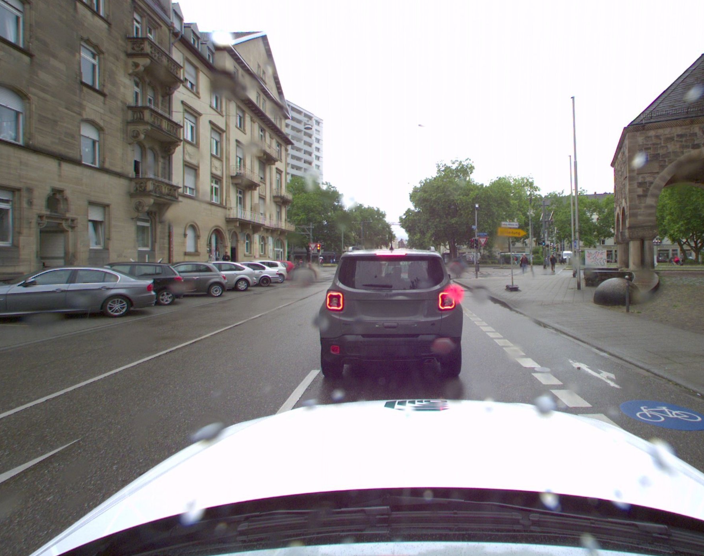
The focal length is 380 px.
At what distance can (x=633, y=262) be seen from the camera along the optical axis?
14535mm

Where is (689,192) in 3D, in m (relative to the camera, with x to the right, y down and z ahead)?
(49.73, -12.26, 48.94)

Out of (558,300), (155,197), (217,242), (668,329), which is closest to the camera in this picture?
(668,329)

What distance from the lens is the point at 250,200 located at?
37.1m

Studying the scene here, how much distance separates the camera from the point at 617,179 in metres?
18.8

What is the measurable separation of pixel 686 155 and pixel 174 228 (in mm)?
27058

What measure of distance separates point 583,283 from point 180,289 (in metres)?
17.2

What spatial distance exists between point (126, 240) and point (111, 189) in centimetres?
258

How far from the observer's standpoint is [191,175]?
27.8 metres

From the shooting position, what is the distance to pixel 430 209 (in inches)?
2927

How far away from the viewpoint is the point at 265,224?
41028 millimetres

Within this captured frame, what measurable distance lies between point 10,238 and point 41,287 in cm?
697

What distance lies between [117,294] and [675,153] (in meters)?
20.2

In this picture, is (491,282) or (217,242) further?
(217,242)

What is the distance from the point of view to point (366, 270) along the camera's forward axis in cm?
456

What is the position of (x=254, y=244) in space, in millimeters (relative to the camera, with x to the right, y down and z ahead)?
(-8840, -3185, 37919)

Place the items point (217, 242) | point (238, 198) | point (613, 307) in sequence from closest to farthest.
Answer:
point (613, 307) < point (217, 242) < point (238, 198)

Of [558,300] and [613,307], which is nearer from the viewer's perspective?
[613,307]

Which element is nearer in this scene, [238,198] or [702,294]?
[702,294]

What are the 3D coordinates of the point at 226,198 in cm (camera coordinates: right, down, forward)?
(-970, -636, 3236)

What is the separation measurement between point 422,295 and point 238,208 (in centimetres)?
3310

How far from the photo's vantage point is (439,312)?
14.6ft

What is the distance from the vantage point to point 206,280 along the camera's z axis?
1772 centimetres
